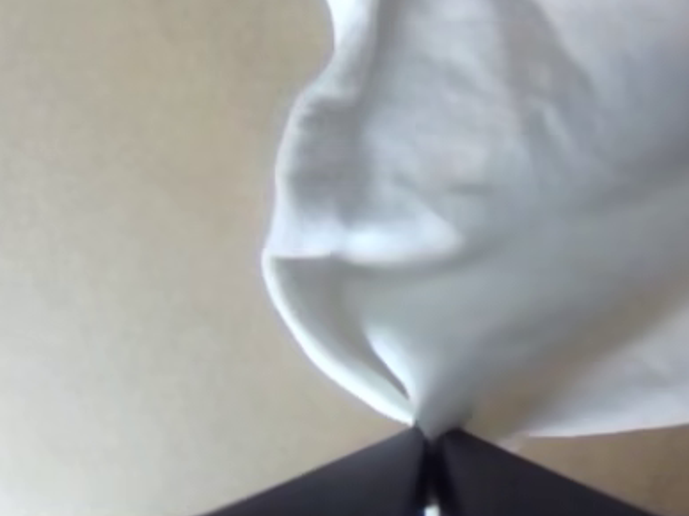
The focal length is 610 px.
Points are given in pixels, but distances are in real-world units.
The straight-line distance between the spot at x=593, y=59 and the spot at x=242, y=435 is 11.9 centimeters.
Looking at the spot at x=194, y=431 and the spot at x=593, y=59, the camera sits closer to the spot at x=593, y=59.
The depth of the spot at x=242, y=435 is 14.3 centimeters.
The distance from the camera to the spot at x=599, y=369 is 13.6 centimeters.
The distance from the camera to the spot at x=565, y=15 comes out to 11.9 centimeters.
